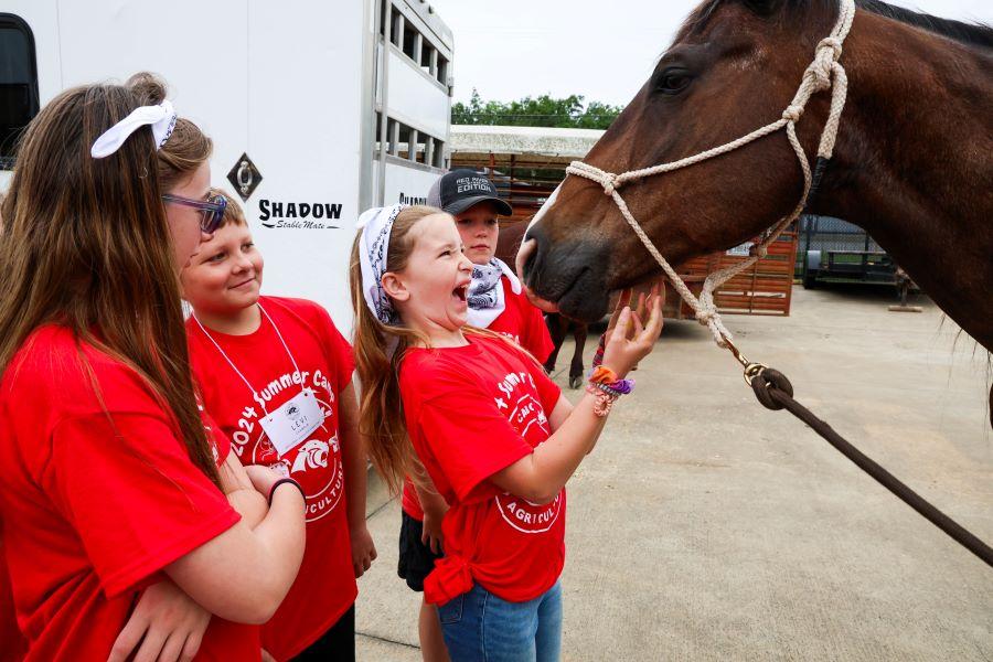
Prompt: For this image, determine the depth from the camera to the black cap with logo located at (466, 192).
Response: Approximately 2.19 metres.

